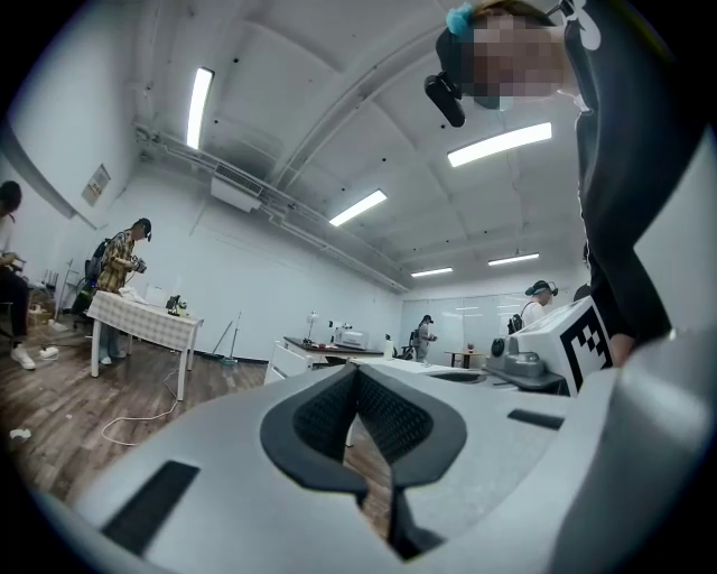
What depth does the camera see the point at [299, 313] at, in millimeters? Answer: Roughly 3757 millimeters.
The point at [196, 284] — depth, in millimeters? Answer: Roughly 2384 millimeters.
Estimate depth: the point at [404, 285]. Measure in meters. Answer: Roughly 6.414 meters.
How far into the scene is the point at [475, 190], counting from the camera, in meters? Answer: Roughly 2.704 meters.
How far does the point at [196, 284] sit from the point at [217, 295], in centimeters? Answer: Roughly 44.5 centimeters.
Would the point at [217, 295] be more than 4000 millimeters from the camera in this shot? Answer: Nope.
